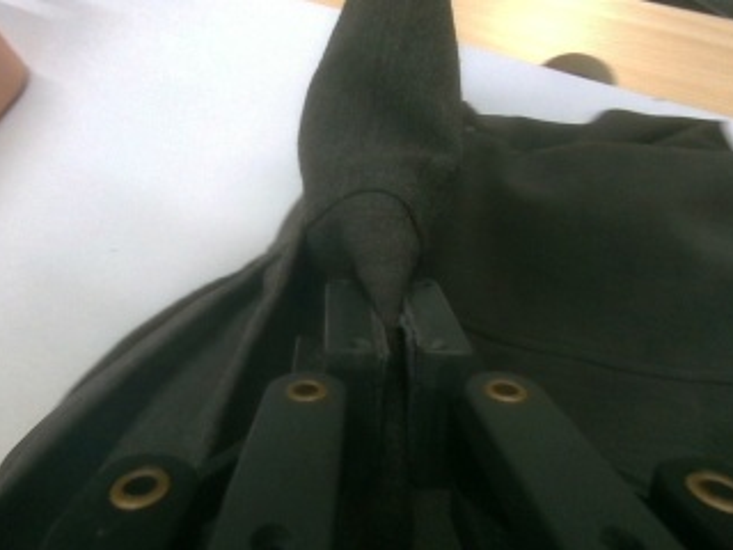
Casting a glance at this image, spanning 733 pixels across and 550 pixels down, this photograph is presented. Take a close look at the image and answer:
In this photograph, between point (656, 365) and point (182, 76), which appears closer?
point (656, 365)

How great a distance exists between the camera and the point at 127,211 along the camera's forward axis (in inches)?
12.47

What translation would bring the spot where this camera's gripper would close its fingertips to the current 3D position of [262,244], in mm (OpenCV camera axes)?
(-65, -25, 188)

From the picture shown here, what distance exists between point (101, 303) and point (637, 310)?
0.294 meters

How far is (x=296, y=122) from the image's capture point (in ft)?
1.092

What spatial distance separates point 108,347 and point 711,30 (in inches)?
17.61

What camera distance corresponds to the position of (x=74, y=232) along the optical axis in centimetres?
31.4

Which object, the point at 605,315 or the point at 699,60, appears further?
the point at 699,60

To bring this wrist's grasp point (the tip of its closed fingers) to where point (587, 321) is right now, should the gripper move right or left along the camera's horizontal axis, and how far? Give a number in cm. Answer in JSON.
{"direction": "right", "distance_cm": 10.3}

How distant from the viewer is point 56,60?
37.3 centimetres

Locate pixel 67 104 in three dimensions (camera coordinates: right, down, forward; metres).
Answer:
(-0.223, -0.127, 0.355)

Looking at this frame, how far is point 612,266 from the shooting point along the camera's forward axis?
0.823 ft

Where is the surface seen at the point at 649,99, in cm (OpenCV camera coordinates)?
(17.5, -10.9, 32.0)

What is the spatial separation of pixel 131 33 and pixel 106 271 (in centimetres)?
20.4

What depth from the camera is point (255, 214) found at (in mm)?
309

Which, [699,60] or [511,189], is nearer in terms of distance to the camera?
[511,189]

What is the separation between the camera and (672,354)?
0.774 ft

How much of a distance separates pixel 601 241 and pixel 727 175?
0.252 feet

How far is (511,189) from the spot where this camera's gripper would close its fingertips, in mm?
180

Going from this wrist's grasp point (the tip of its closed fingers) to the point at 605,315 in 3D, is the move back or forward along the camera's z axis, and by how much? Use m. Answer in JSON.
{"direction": "forward", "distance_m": 0.132}

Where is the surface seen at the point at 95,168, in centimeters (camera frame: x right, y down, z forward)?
(-18.8, -7.4, 33.2)

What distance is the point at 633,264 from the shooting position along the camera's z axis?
0.250m

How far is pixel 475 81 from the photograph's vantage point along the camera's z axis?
0.335 meters

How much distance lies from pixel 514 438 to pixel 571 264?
0.208 metres

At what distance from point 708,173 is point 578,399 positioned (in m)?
0.139
